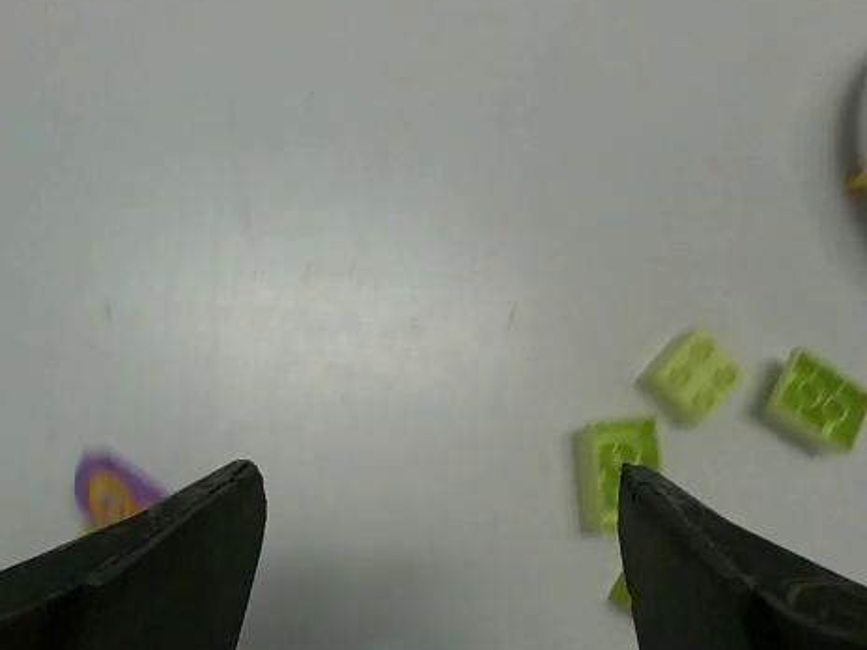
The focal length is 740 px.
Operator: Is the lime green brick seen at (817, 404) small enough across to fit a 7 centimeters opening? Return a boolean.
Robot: True
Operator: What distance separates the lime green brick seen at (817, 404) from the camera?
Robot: Approximately 342 millimeters.
